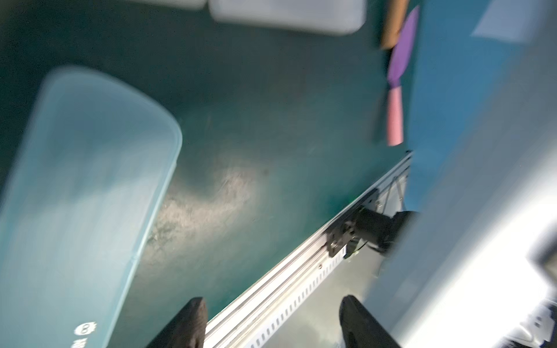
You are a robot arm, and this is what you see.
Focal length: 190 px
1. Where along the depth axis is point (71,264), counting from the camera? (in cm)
12.8 cm
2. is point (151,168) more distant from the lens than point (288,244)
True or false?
False
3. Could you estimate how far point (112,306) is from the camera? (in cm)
15.1 cm
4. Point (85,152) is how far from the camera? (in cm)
11.6 cm
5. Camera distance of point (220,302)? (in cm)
24.2 cm
